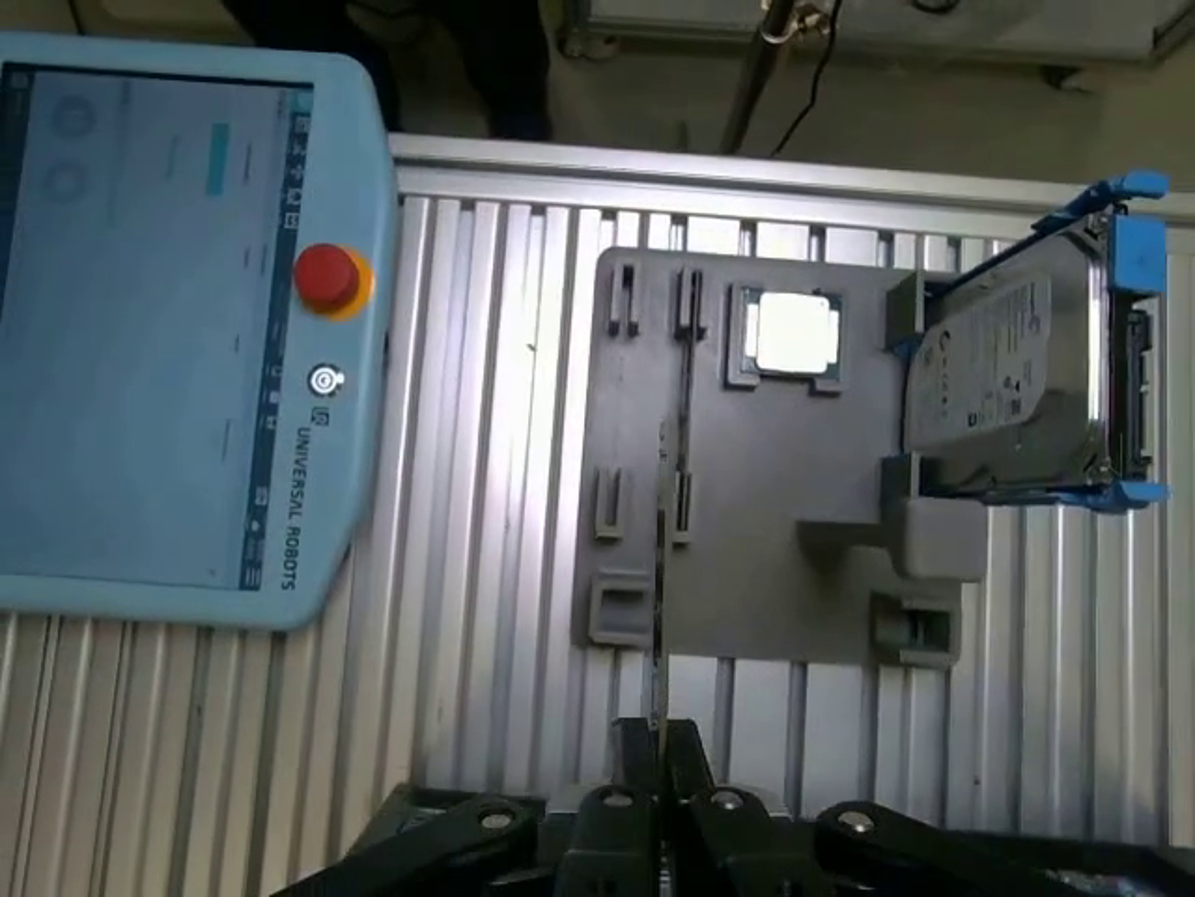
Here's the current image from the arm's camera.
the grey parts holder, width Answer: roughly 168 mm
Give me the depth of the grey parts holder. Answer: Looks like 388 mm.
